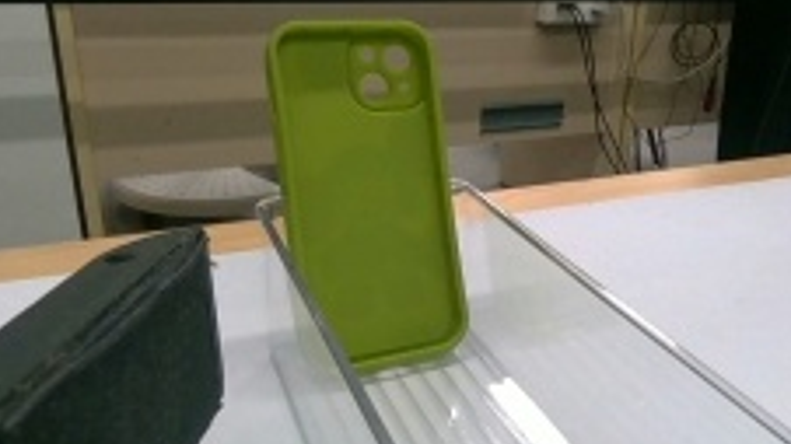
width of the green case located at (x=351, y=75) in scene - 0.073 m
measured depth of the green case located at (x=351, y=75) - 0.341 m
